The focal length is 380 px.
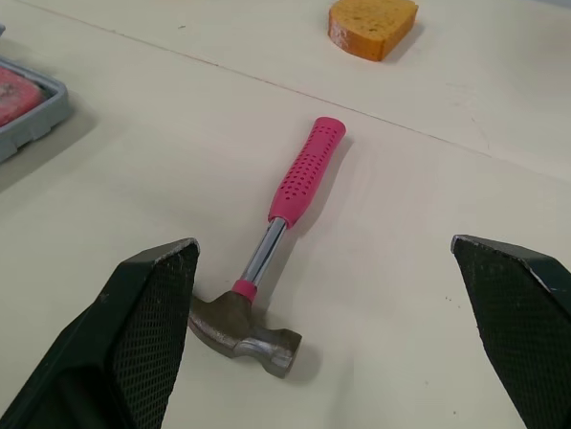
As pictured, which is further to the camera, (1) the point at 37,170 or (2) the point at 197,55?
(2) the point at 197,55

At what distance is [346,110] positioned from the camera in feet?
0.950

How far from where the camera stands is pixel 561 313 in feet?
0.202

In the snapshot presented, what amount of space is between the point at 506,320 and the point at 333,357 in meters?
0.096

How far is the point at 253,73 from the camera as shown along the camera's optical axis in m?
0.319

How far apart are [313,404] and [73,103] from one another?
252 millimetres

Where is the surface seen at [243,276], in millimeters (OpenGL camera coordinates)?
(-20, -29, -180)

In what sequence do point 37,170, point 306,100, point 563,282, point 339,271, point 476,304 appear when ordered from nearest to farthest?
point 563,282 → point 476,304 → point 339,271 → point 37,170 → point 306,100

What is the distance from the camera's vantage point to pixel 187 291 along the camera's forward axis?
93mm

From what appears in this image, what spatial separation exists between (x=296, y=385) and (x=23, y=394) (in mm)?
115

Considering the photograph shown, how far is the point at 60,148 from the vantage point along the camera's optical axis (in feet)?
0.774

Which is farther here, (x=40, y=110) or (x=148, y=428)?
(x=40, y=110)

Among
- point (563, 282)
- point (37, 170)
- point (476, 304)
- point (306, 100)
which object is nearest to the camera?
point (563, 282)

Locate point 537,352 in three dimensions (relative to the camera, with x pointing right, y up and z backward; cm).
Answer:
(4.7, -2.6, -6.8)

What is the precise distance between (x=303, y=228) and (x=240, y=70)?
17.9 centimetres

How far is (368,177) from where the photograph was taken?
239 millimetres

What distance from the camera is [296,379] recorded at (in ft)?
0.505

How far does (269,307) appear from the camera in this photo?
0.175 metres

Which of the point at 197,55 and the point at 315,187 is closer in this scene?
the point at 315,187

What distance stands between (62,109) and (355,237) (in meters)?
0.206

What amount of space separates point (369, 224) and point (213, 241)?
0.288 ft

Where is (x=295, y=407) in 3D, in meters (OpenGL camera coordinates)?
(0.004, -0.077, -0.147)

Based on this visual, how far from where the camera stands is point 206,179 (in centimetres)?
22.8
